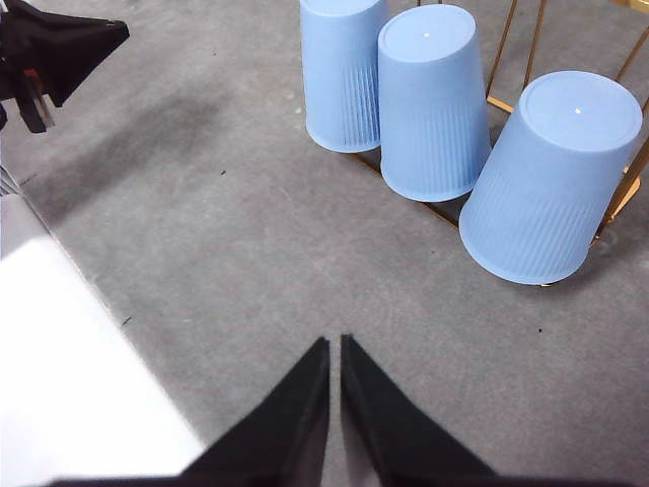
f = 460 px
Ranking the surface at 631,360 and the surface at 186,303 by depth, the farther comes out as the surface at 186,303.
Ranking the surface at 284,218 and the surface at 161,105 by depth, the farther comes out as the surface at 161,105.
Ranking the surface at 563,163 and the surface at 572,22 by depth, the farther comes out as the surface at 572,22.
